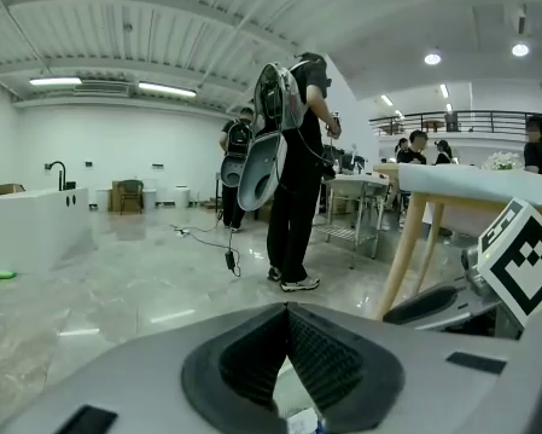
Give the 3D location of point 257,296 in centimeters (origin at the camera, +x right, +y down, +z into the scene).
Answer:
(-8.2, 47.5, 103.5)

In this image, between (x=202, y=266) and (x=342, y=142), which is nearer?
(x=202, y=266)

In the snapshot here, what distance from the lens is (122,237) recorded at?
1.808 m

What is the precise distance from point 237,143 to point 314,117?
1.343 meters

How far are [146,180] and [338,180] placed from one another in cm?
454.7

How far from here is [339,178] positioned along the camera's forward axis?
1506 millimetres

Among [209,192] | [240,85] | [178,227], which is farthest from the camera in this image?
[209,192]

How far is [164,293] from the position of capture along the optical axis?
96.5 cm

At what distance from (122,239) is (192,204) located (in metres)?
3.117

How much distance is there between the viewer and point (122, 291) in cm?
89.6

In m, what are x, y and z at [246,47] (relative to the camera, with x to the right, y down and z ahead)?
(-0.432, -2.717, 2.295)

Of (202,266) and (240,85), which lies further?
(240,85)

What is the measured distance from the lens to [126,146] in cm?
363.0

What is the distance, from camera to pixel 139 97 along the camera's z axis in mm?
3355

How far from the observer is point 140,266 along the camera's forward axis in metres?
1.237

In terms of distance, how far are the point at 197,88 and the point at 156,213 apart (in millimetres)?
2654

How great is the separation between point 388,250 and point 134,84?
17.307 feet

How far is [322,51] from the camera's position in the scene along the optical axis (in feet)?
6.289

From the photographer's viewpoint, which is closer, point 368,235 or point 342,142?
point 368,235

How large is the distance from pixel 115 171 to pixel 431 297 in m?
5.357

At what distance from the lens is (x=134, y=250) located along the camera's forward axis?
1.500m

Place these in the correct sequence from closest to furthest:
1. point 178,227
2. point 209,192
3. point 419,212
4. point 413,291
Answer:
point 419,212, point 413,291, point 178,227, point 209,192

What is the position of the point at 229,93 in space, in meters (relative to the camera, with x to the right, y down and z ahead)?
(-1.014, -2.934, 3.828)
